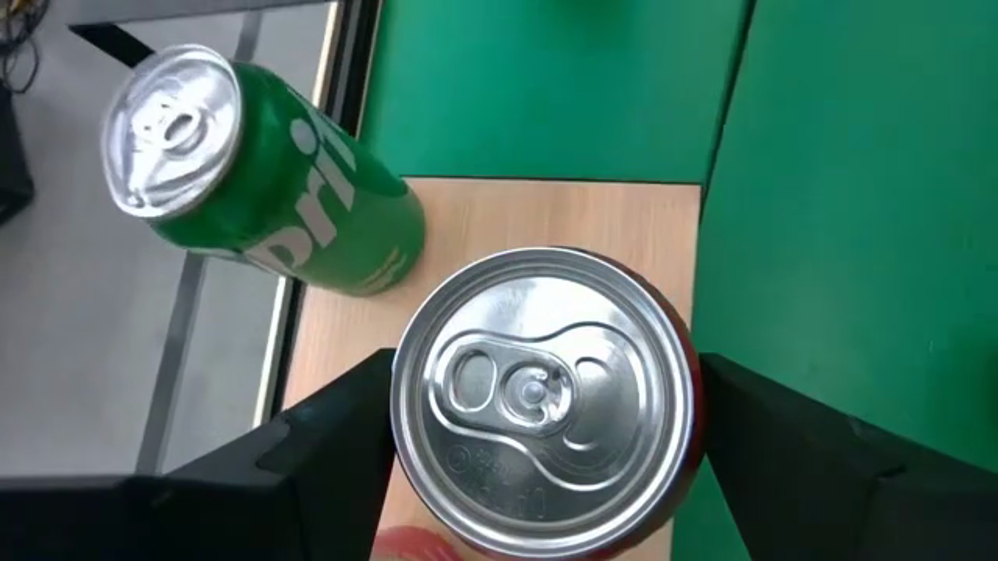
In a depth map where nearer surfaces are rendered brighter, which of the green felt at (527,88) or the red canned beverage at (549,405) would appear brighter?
the red canned beverage
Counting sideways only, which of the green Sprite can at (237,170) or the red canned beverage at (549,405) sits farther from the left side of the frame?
the red canned beverage
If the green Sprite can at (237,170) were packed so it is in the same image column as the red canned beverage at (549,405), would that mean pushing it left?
no
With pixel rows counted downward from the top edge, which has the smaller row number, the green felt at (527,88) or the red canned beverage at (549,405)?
the green felt
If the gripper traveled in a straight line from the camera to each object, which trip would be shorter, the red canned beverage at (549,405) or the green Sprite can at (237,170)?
the red canned beverage
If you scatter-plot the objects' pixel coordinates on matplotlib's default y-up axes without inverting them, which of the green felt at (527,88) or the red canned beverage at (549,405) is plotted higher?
the red canned beverage
